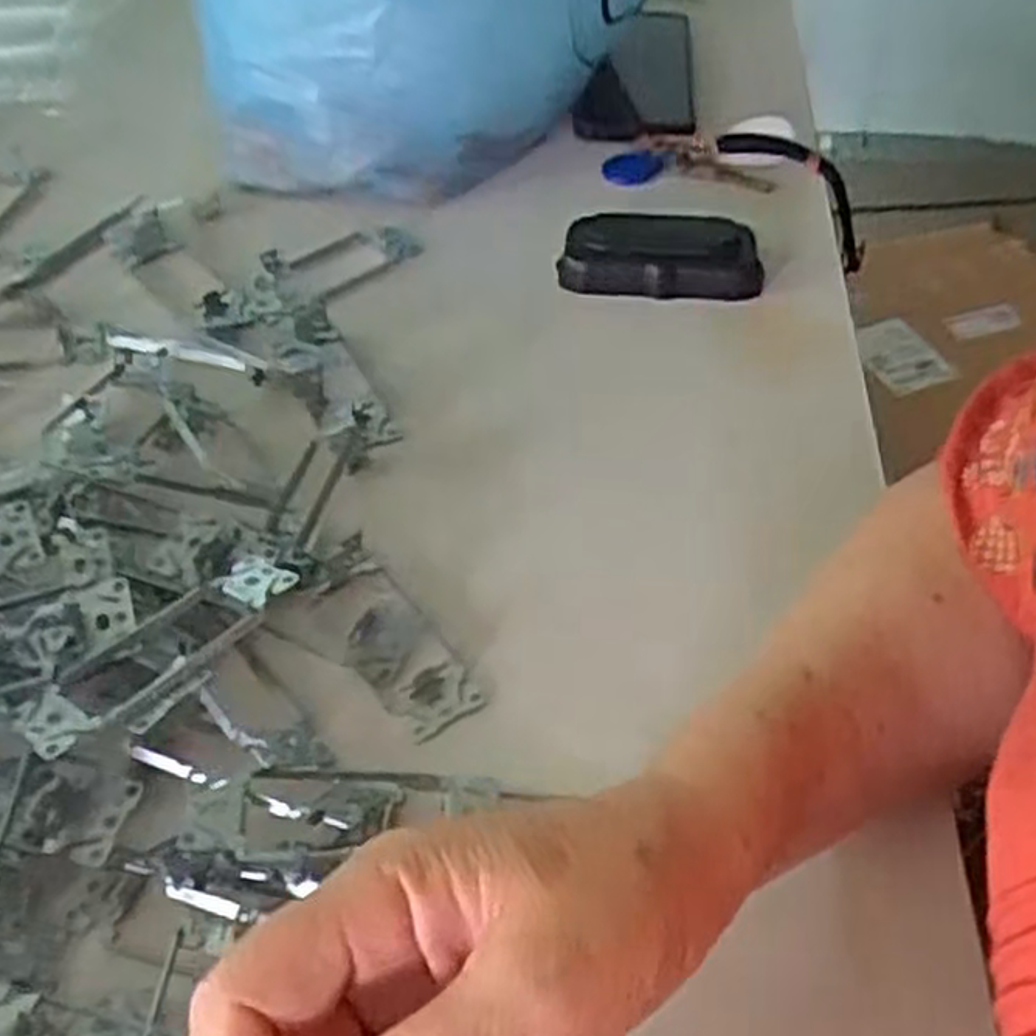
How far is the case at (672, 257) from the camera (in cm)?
61.1
